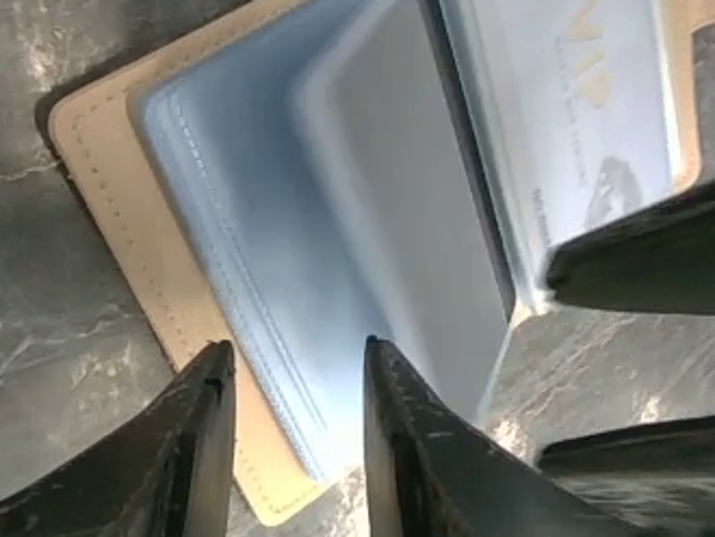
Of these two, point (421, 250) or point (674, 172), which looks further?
point (674, 172)

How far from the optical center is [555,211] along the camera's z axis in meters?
0.209

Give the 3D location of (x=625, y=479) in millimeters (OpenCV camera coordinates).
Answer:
(37, 29, 119)

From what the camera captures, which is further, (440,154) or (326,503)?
(326,503)

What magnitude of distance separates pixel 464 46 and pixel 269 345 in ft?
0.238

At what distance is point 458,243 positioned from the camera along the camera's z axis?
0.577ft

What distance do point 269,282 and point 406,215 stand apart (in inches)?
1.14

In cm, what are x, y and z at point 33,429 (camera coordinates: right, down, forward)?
(-5.9, 2.9, 15.1)

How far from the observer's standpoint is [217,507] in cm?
12.0

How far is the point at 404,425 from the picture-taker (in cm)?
10.5

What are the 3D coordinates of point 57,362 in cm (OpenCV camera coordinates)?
(-5.4, 1.7, 15.0)

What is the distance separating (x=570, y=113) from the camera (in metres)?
0.202

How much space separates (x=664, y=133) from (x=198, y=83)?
0.451 ft

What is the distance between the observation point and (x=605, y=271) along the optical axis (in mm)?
144

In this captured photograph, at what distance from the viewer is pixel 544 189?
0.671ft

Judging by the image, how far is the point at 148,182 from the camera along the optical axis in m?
0.147

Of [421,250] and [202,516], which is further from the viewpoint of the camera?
[421,250]

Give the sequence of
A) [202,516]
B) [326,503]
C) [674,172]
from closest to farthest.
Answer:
[202,516] < [326,503] < [674,172]

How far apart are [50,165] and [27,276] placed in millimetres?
19

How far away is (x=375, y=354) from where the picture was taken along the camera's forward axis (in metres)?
0.142

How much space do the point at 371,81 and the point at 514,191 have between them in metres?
0.062

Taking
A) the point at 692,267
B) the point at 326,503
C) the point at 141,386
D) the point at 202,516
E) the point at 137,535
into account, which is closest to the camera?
the point at 137,535

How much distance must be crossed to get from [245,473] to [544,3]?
0.395ft
